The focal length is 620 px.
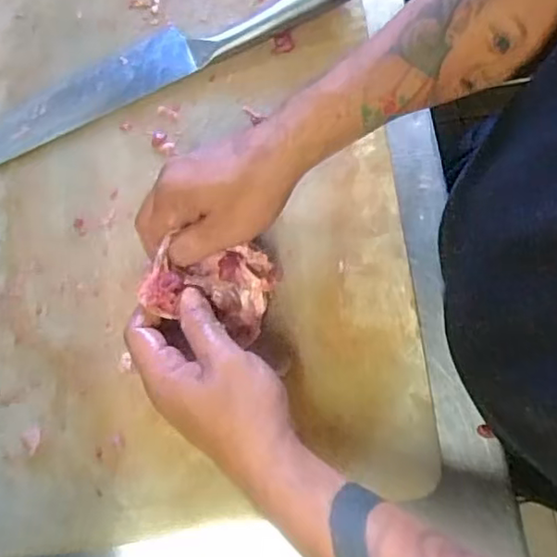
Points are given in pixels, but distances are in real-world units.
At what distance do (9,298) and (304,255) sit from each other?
21.5cm

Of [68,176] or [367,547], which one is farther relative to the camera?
[68,176]

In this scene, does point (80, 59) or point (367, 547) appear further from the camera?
point (80, 59)

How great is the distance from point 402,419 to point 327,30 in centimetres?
30.5

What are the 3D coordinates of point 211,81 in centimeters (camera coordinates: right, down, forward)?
(-5.3, -15.6, 47.9)

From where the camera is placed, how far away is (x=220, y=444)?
0.365m

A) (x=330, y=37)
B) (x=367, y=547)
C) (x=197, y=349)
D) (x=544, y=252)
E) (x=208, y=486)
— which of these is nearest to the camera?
(x=544, y=252)

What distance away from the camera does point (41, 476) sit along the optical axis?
1.456 ft

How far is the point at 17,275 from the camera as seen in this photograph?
467 mm

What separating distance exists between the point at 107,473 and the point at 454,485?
0.787 feet

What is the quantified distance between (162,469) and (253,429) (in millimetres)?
110

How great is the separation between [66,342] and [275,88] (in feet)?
0.808

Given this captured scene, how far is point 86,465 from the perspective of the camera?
0.445 metres

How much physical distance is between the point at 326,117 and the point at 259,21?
15.4cm

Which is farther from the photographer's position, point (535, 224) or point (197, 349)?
point (197, 349)

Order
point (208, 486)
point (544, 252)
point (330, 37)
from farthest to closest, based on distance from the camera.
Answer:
point (330, 37) → point (208, 486) → point (544, 252)

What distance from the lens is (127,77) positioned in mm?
479

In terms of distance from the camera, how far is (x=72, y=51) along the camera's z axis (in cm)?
48.7

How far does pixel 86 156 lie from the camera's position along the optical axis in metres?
0.479

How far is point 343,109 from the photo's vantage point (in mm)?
361

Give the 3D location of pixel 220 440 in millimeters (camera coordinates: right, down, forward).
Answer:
(-32, 89, 365)

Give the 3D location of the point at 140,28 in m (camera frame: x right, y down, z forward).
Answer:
(-0.112, -0.203, 0.486)

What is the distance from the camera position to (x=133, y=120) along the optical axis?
0.480m
